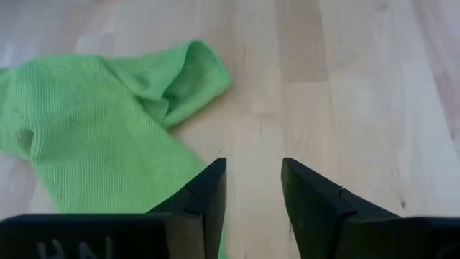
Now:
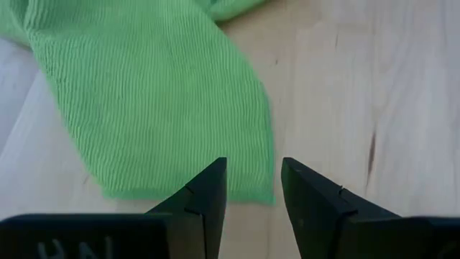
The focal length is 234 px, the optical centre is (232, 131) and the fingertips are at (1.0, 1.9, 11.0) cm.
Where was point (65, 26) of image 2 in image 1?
[59, 154]
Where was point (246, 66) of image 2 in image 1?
[195, 159]
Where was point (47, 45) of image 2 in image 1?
[48, 171]
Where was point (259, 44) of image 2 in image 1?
[204, 139]
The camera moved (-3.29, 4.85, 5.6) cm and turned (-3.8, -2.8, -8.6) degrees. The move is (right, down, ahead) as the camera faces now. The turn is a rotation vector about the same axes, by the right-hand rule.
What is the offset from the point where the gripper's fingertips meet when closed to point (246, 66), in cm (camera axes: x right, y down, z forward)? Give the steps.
Same point in image 1: (195, 159)
Lens distortion: small
Corrected for the turn = (195, 159) rotated by (3.8, 2.8, 8.6) degrees = (204, 138)
Disparity in y = 138 - 66 = 72 px
Pixels from centre = 138 - 131 = 7 px
Depth = (focal length * move down - pixels from centre * move ahead) / disparity = (234 * 4.85 - 7 * 5.6) / 72 = (1134.9 - 39.2) / 72 = 1095.7 / 72 = 15.2 cm
Right of the camera = (x - centre x) * depth / focal length = (246 - 232) * 15.2 / 234 = 0.9 cm
Down from the camera = (y - centre y) * depth / focal length = (66 - 131) * 15.2 / 234 = -4.2 cm
From the fingertips = (right, down, depth) - fingertips = (0.9, -4.2, 15.2) - (1.0, 1.9, 11.0) = (-0.1, -6.1, 4.2) cm
Between the fingers? no
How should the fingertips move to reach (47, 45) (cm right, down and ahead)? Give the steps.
Same point in image 1: (48, 171)
Lens distortion: small
Corrected for the turn = (48, 171) rotated by (3.8, 2.8, 8.6) degrees = (64, 128)
Disparity in y = 128 - 45 = 83 px
Pixels from centre = 128 - 131 = -3 px
Depth = (focal length * move down - pixels from centre * move ahead) / disparity = (234 * 4.85 - (-3) * 5.6) / 83 = (1134.9 - (-16.8)) / 83 = 1151.7 / 83 = 13.9 cm
Right of the camera ≈ -11.2 cm
Down from the camera ≈ -5.2 cm
From the fingertips = (right, down, depth) - fingertips = (-11.2, -5.2, 13.9) - (1.0, 1.9, 11.0) = (-12.2, -7.1, 2.9) cm
Between the fingers? no
